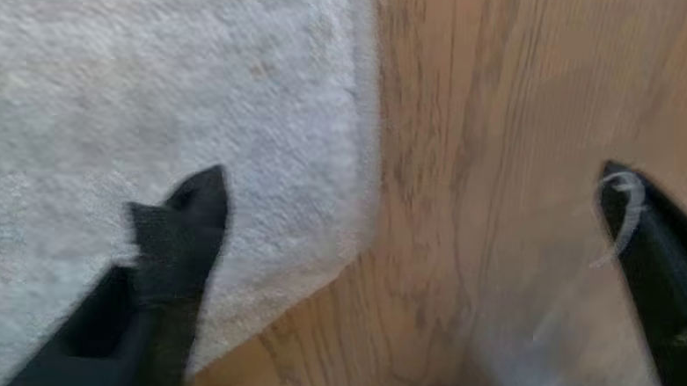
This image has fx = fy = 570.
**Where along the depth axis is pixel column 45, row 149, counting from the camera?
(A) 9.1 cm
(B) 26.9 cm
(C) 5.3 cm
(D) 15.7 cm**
B

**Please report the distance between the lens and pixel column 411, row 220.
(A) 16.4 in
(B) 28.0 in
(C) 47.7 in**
A

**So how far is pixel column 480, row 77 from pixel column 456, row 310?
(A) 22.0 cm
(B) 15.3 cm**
A

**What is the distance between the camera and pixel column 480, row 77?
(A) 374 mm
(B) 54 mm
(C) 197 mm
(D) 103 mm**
A

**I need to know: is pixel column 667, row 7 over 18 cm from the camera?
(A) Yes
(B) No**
A

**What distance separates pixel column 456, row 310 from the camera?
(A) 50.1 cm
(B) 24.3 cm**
A

